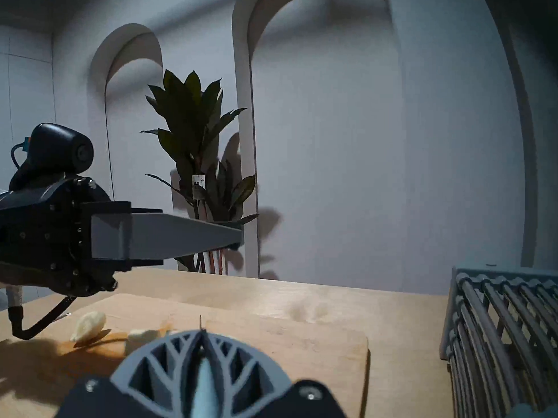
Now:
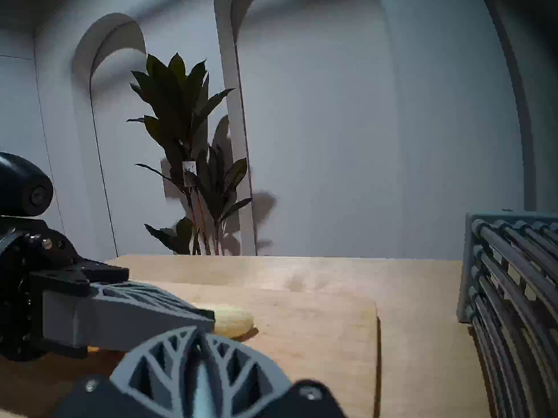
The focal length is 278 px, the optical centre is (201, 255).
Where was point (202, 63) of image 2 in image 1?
[217, 82]
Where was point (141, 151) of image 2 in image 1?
[152, 161]
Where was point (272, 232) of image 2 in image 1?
[275, 249]
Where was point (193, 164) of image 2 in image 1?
[202, 178]
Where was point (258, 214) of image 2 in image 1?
[263, 230]
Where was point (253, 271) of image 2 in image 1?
[258, 296]
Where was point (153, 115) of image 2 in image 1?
[166, 128]
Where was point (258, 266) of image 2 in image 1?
[263, 291]
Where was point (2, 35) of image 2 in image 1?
[21, 35]
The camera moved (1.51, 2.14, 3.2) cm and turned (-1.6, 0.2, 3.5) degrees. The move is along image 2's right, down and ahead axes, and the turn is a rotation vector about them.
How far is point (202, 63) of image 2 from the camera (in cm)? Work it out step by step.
Same point in image 1: (217, 82)
Lens distortion: too large to triangulate
Depth ≈ 114.9 cm
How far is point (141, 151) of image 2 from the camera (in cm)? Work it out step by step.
Same point in image 1: (152, 161)
Lens distortion: small
Corrected for the turn = (152, 161) rotated by (1.6, -0.2, -3.5) degrees = (145, 155)
Shift in x = 145 - 141 = 4 px, too small to triangulate
Depth ≈ 199.9 cm
